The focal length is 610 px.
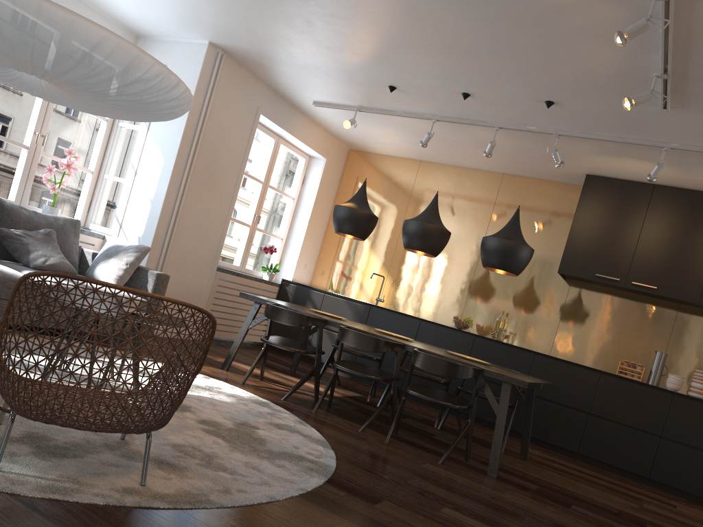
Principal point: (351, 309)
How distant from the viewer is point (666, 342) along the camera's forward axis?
6.15 m

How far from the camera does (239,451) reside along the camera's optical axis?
3.00 m

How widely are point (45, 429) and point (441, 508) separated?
1868mm

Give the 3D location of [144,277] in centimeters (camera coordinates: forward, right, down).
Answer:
(505, -172, -26)

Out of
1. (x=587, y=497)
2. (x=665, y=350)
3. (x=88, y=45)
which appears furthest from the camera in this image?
(x=665, y=350)

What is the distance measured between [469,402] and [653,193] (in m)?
3.20

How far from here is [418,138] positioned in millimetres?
6721

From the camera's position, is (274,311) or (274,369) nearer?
(274,311)

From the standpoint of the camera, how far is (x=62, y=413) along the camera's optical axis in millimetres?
1993

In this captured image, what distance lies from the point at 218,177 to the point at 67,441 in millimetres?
4119

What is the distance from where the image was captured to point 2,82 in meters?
3.10

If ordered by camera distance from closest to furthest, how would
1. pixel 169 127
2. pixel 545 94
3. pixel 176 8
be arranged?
pixel 545 94 < pixel 176 8 < pixel 169 127

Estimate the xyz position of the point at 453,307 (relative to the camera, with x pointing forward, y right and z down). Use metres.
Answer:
(7.19, 1.21, -0.02)

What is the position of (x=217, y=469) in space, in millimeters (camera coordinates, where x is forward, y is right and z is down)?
(2643, -581, 699)

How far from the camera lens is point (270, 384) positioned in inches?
201

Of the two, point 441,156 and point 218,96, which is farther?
point 441,156

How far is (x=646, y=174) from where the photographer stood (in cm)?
575

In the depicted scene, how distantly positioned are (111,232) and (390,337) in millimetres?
2999

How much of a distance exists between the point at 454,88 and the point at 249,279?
125 inches

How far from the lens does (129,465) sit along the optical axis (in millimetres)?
2387

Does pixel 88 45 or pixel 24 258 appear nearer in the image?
pixel 88 45

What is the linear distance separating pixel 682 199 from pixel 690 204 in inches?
3.7

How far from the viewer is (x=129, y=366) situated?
2.03 metres
